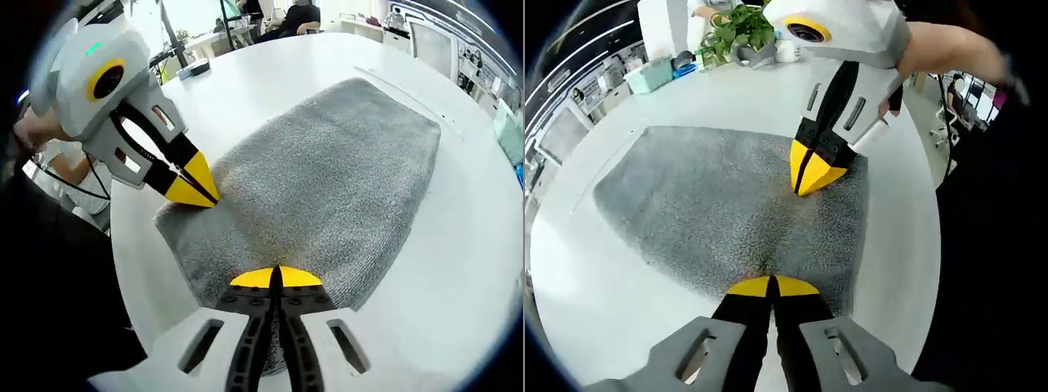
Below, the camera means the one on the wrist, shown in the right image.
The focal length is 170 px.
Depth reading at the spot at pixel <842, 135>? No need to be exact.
roughly 11 cm
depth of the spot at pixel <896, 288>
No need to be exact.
roughly 11 cm
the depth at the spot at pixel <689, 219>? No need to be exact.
roughly 14 cm
